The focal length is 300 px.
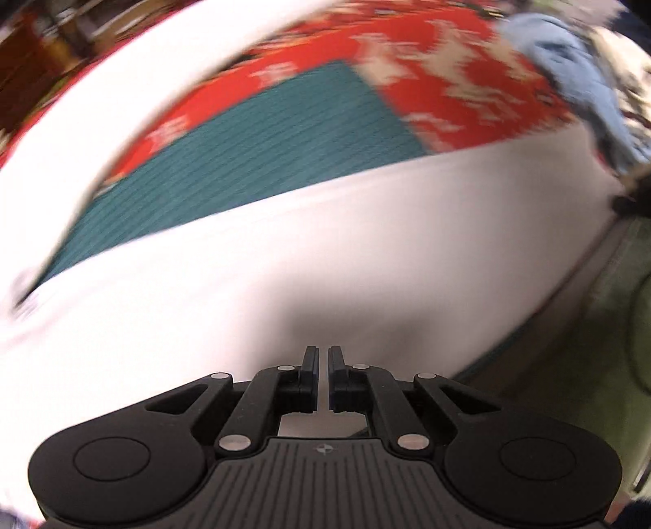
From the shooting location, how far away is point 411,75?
0.214 m

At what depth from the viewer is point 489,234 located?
189 millimetres

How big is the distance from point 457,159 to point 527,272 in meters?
0.099

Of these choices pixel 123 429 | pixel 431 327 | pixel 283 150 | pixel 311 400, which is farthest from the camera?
pixel 283 150

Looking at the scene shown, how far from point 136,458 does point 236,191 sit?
0.184 m

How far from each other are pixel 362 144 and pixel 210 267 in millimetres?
138

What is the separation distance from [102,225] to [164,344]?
0.119 m

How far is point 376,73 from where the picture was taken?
0.215m

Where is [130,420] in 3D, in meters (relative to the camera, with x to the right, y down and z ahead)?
(-0.050, 0.036, 0.059)

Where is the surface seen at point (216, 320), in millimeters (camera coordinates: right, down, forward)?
(-69, 24, 181)

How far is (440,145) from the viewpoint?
0.202 meters

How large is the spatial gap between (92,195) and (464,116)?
1.082 feet

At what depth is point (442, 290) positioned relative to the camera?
0.183m

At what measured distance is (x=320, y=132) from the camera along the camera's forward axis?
207 millimetres

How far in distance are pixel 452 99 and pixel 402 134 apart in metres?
0.068

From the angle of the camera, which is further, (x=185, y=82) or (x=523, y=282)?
(x=185, y=82)

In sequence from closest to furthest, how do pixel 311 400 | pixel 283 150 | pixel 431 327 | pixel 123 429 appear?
pixel 123 429 → pixel 311 400 → pixel 431 327 → pixel 283 150

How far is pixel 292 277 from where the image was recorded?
18.4cm

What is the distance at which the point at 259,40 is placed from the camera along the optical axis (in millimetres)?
219

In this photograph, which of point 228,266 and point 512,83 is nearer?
point 228,266

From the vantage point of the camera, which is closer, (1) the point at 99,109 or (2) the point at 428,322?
(2) the point at 428,322

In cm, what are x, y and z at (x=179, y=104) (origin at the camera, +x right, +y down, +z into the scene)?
(-13.0, -15.8, 21.3)

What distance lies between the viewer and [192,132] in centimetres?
20.8
